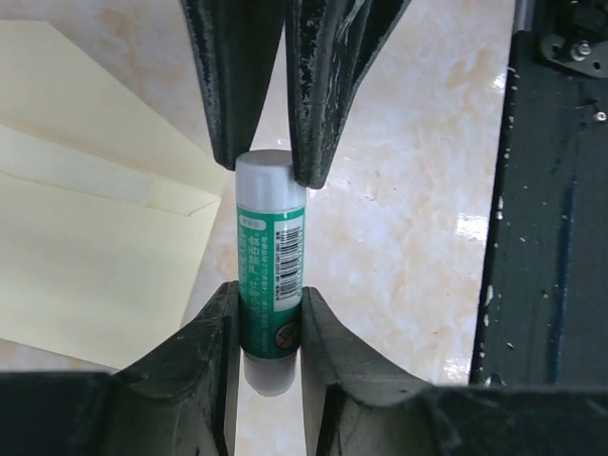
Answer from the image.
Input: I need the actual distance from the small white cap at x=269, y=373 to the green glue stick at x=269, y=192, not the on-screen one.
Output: I'd say 58mm.
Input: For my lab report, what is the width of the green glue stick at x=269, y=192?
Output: Something like 18mm.
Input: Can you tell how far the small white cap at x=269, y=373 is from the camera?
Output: 134mm, roughly.
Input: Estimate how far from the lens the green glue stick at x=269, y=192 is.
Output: The green glue stick at x=269, y=192 sits about 111mm away.
